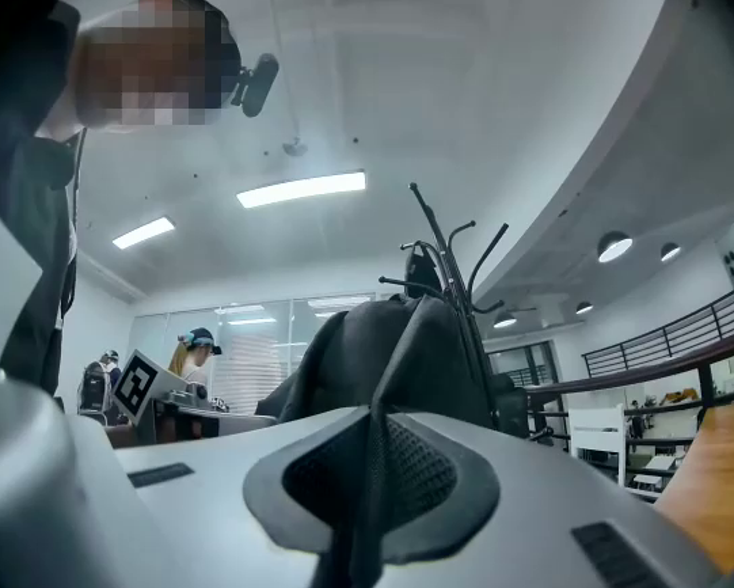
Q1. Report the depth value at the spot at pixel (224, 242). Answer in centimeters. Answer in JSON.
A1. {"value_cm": 274.6}

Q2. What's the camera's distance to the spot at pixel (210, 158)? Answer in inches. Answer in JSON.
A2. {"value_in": 79.4}

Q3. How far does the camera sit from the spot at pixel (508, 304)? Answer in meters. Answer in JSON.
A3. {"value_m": 4.238}

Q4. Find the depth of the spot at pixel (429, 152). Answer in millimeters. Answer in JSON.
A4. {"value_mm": 2139}

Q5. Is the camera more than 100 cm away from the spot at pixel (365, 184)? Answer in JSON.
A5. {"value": true}

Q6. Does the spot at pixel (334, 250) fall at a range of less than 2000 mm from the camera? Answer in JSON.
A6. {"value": false}

